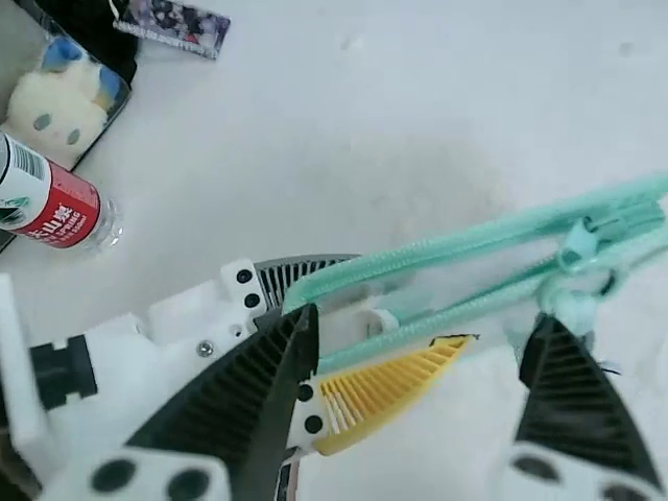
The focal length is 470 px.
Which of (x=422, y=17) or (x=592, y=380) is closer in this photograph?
(x=592, y=380)

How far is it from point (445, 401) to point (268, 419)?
0.241m

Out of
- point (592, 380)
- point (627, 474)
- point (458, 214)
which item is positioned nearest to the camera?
point (627, 474)

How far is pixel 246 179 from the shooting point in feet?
1.345

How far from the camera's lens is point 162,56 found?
1.568ft

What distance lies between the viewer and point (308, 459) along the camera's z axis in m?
0.327

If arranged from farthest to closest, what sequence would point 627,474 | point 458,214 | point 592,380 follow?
point 458,214 > point 592,380 > point 627,474

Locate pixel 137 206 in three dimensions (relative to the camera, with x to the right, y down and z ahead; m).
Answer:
(-0.188, -0.041, 0.430)

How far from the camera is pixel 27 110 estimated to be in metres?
0.391

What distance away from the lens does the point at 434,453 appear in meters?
0.308

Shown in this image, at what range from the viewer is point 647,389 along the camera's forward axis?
288 mm

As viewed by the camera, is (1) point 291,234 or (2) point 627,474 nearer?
(2) point 627,474

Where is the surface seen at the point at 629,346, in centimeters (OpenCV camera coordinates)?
(18.0, 6.0, 29.8)

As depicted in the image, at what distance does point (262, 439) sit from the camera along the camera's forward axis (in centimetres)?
9.4

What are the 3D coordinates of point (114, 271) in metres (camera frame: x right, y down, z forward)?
(-0.202, 0.018, 0.414)

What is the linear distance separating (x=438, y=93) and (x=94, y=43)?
0.311 m

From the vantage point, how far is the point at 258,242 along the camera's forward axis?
388 millimetres

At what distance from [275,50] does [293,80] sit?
0.140 feet

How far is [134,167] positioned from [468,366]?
13.60 inches

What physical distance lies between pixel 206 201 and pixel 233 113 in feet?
0.292

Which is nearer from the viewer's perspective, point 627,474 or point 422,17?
point 627,474

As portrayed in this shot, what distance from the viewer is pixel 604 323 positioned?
0.305m
